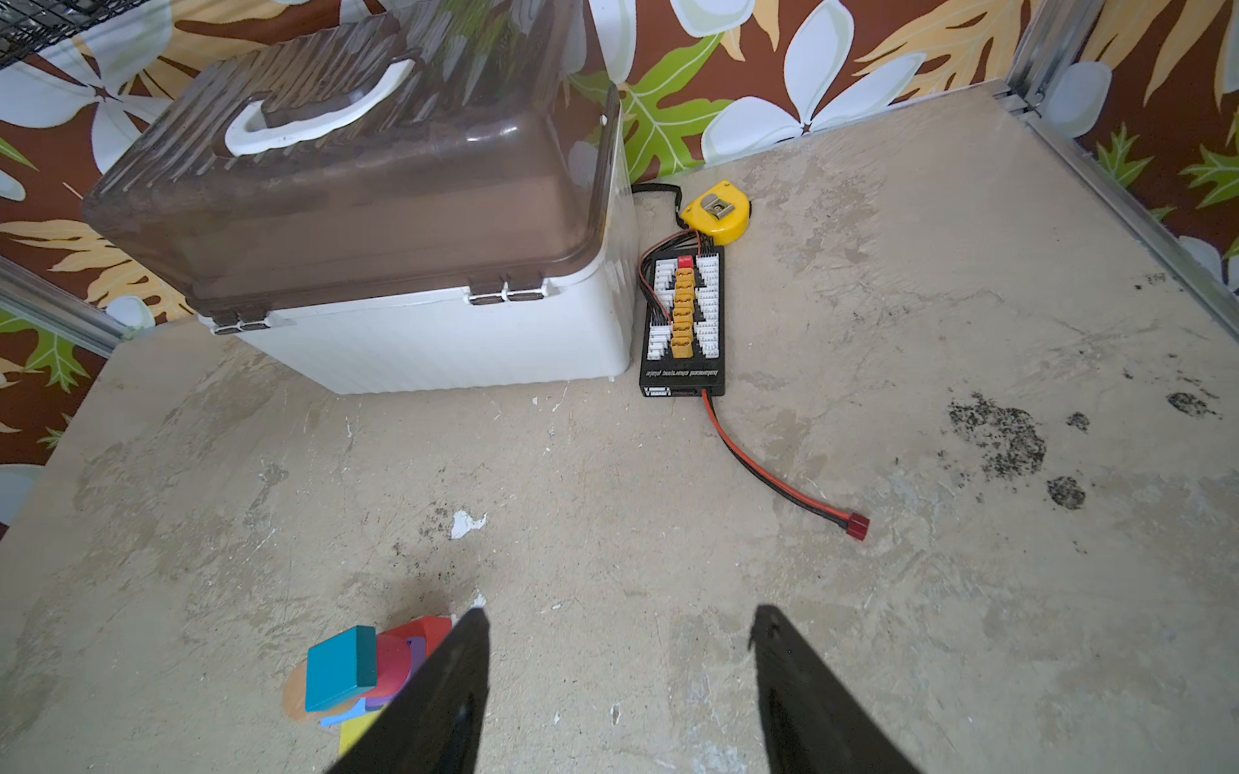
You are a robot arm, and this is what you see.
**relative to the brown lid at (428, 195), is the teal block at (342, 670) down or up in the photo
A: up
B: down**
B

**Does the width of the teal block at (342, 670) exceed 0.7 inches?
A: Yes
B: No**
A

